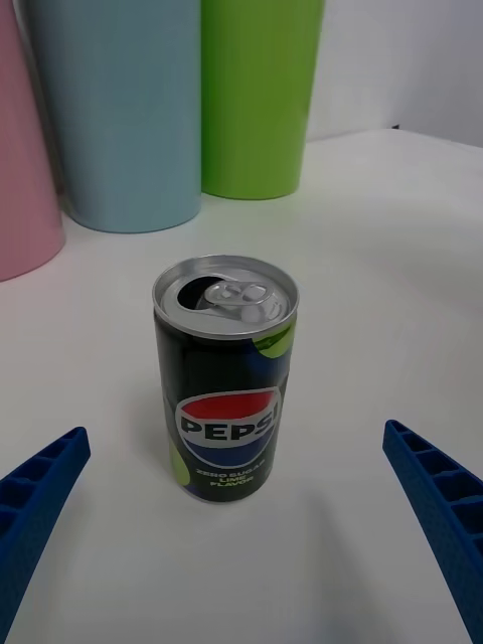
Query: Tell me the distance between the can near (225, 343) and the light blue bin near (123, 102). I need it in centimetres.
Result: 29.9 cm.
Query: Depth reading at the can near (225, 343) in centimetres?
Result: 12.6 cm.
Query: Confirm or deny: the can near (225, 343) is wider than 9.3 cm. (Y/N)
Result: N.
